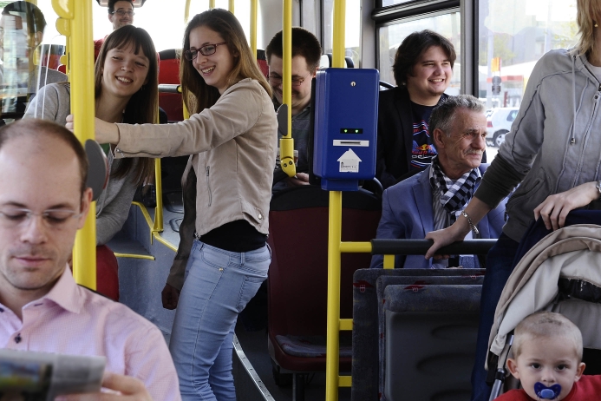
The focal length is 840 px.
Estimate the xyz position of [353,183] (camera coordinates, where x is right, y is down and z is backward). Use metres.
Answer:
(0.17, -0.06, -2.78)

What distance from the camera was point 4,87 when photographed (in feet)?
9.77

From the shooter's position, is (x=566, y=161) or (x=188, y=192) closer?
(x=566, y=161)

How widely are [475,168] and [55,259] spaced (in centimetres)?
212

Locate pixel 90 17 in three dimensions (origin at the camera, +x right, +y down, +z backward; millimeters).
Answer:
(-444, -387, -1756)

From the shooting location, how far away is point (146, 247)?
5.80m

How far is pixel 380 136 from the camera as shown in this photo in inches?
170

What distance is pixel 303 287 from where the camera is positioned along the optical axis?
367cm

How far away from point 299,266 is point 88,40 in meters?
2.10

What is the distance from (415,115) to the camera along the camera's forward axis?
425cm

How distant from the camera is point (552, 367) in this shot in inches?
81.1

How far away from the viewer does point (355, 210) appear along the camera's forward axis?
3.71 meters

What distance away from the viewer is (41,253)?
1.41 m

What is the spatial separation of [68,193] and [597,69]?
1.57m

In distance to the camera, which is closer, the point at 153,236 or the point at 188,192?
the point at 188,192

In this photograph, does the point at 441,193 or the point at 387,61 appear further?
the point at 387,61

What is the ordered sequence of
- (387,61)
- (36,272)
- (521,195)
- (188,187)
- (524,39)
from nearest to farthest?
(36,272) < (521,195) < (188,187) < (524,39) < (387,61)

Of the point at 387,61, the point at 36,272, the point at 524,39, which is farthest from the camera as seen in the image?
the point at 387,61

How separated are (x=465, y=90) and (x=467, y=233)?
2.47 meters

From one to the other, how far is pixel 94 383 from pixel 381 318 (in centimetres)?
171

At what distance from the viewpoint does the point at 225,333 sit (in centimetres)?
284

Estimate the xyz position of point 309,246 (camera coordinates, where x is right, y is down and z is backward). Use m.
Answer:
(0.04, 0.20, -3.70)

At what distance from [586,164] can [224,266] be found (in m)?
1.15
